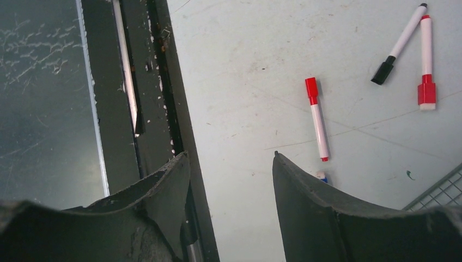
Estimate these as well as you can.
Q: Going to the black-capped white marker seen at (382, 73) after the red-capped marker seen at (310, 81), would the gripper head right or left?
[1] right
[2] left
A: [1] right
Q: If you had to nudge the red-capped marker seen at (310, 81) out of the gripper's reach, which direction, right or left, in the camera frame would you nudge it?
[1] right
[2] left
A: [1] right
